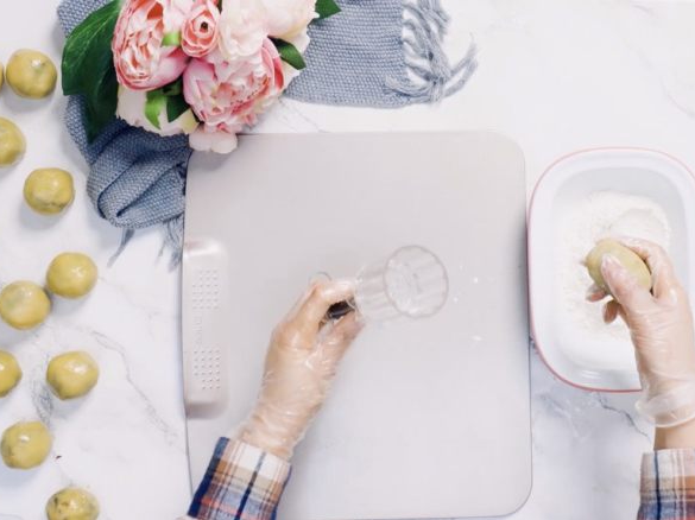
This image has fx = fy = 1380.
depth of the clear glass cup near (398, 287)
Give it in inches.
about 48.5 in

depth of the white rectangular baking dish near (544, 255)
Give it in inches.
about 50.6 in

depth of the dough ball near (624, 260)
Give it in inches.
about 47.4 in

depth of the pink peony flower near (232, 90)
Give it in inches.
about 48.6 in

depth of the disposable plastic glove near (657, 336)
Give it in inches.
about 47.5 in

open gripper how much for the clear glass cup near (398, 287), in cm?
about 5.8 cm

